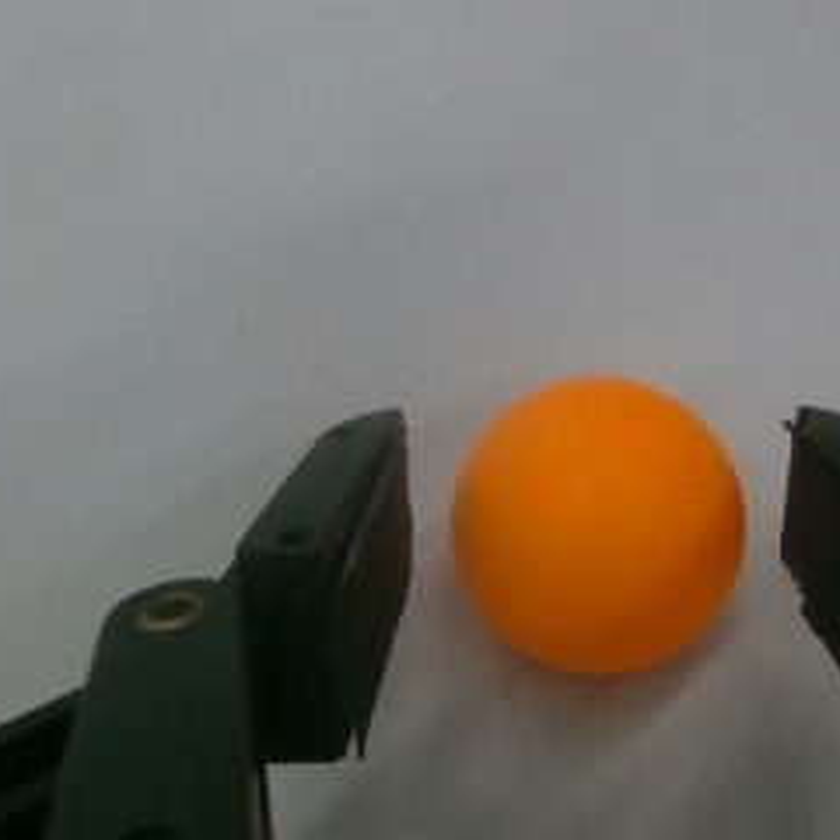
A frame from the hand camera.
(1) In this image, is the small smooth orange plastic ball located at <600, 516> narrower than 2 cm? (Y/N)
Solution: N.
